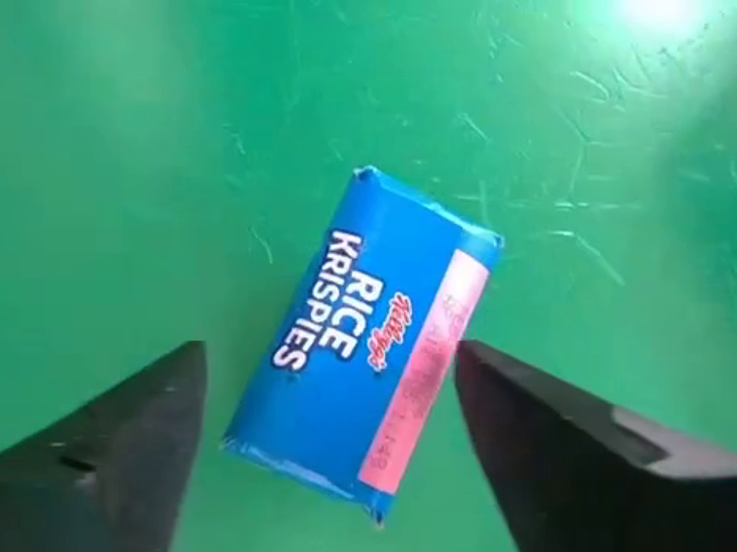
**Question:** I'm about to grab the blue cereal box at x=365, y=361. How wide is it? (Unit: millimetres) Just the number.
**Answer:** 37

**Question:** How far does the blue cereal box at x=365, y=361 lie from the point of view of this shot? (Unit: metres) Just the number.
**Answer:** 0.108

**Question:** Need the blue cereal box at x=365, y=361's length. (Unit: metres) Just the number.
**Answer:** 0.067

